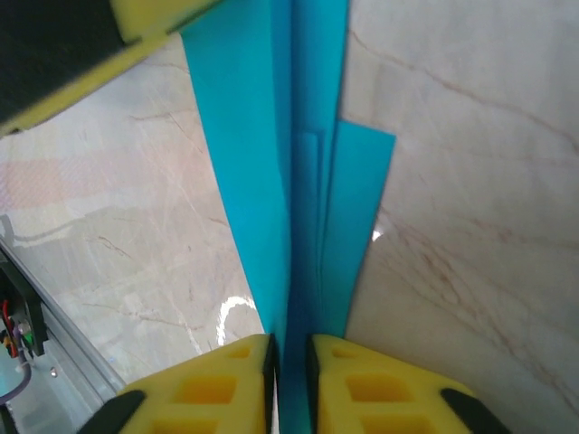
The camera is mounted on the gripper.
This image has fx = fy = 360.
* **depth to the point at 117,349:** 0.20m
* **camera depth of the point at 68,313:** 0.26m
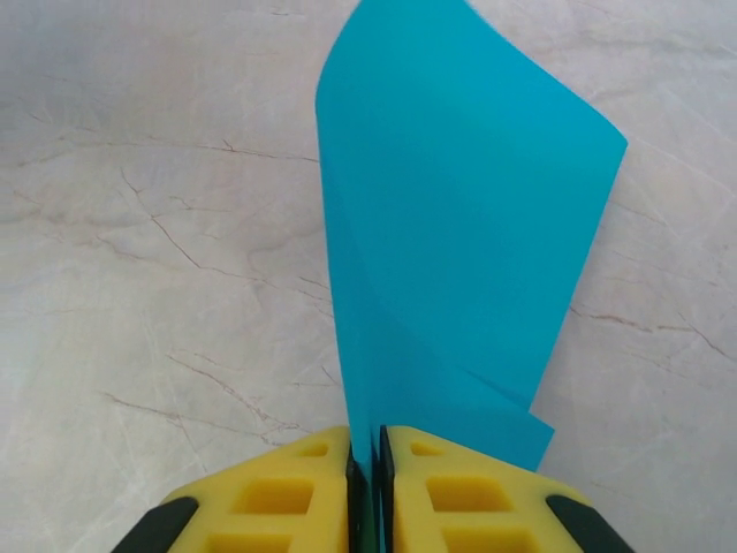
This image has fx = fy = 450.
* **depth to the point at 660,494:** 0.12m
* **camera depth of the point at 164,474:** 0.13m
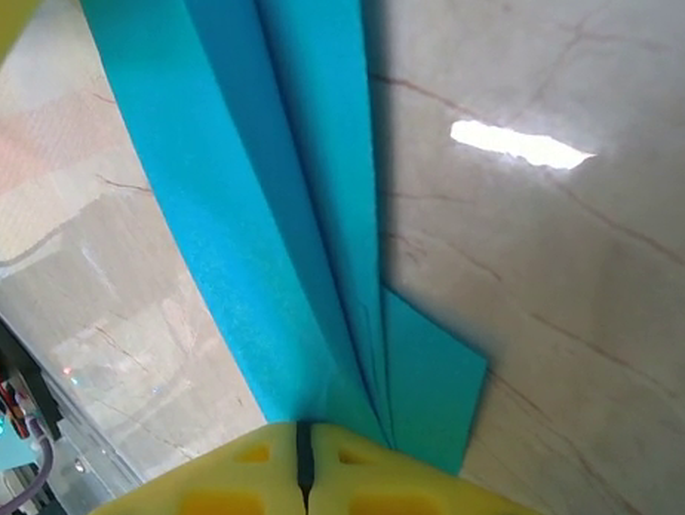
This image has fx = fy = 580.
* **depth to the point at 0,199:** 0.19m
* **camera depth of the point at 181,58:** 0.07m
